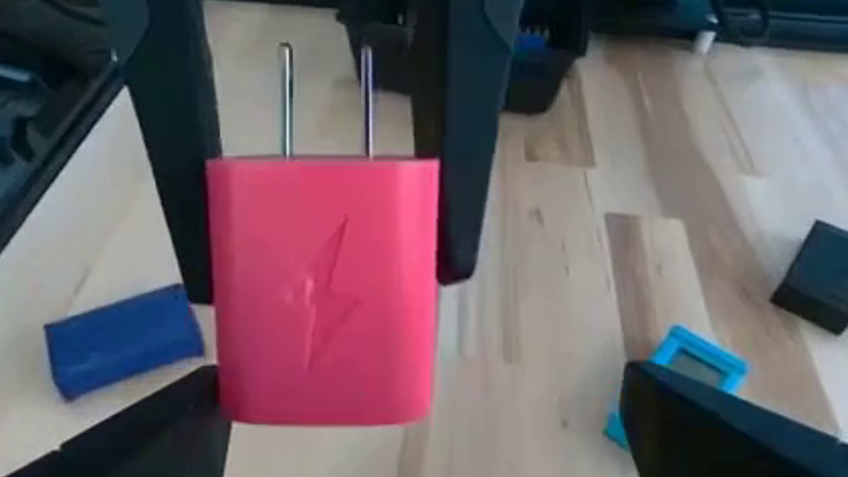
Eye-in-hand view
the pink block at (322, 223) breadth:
3.2 centimeters.
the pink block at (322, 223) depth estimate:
9.1 centimeters.
